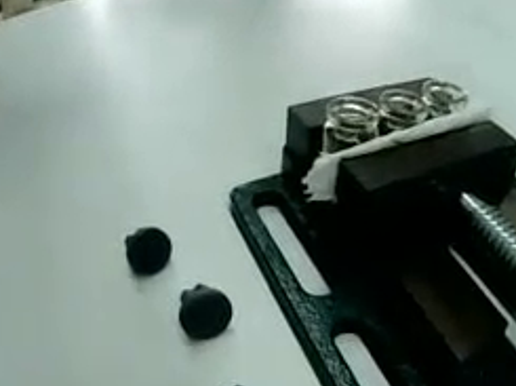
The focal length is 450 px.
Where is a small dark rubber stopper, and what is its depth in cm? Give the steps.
Location: (205, 309)
Endpoints: (180, 312), (232, 312)
Apparent size = 232 − 180 = 52 px
Physical size ≈ 1.8 cm
Distance from the camera = focal length × physical size / apparent size = 450 × 1.8 / 52 = 15.6 cm
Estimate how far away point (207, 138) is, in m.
0.249
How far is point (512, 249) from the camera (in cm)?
12.3
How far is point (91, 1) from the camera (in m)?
0.533
